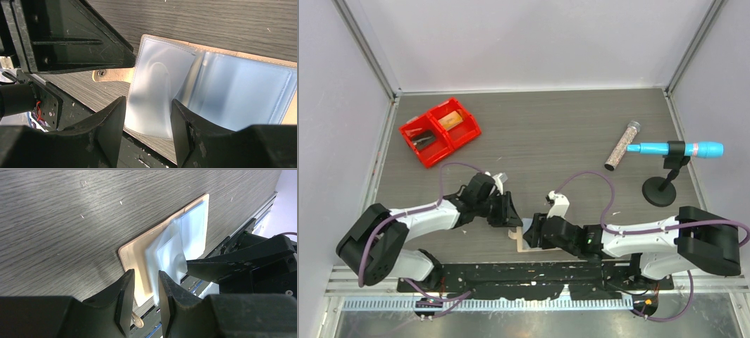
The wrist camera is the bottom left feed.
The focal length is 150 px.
Please report the distance between the lens and the grey wood-grain table near (63, 212).
4.0 in

Please report the distance between the lens and the surface at (76, 296).
5.3 in

Please report the distance between the lens and the surface at (262, 240).
14.8 in

Please report the distance between the lens and the surface at (133, 177).
5.0 in

Please report the distance between the lens and the surface at (19, 283).
3.9 in

Please report the distance between the lens and the surface at (93, 232).
4.8 in

